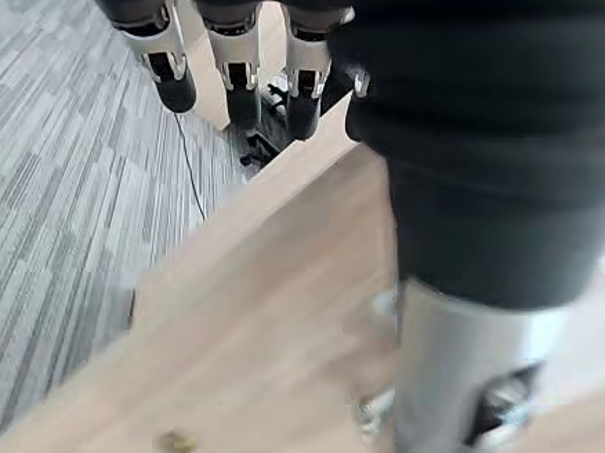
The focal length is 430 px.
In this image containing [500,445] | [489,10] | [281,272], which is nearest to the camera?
[489,10]

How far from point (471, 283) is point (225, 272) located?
0.183ft

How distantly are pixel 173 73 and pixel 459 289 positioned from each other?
0.136 meters

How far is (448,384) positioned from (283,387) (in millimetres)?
52

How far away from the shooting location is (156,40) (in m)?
0.140

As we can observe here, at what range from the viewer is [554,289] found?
0.063 m

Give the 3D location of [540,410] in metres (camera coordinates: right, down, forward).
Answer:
(0.063, 0.049, 0.120)

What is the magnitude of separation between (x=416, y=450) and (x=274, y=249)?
0.163 feet

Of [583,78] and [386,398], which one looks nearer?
[583,78]

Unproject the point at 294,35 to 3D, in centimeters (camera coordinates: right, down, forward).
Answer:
(-0.3, -7.2, 16.4)

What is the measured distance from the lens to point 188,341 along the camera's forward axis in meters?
0.108

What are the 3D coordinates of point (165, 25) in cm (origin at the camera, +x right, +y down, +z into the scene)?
(-4.3, -6.3, 13.3)

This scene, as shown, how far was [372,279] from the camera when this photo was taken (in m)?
0.101

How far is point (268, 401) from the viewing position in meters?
0.117

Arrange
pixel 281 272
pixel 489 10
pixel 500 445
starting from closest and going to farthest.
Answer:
pixel 489 10 < pixel 500 445 < pixel 281 272

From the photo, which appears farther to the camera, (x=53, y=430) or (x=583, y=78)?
(x=53, y=430)

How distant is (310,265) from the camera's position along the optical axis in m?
0.100

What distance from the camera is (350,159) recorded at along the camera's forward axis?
90 millimetres

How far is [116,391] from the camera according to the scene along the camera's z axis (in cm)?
11.4

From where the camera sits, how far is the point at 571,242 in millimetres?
60

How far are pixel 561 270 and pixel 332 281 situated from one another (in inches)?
1.95

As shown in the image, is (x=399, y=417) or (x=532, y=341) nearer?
(x=532, y=341)

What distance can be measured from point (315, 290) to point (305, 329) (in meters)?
0.011
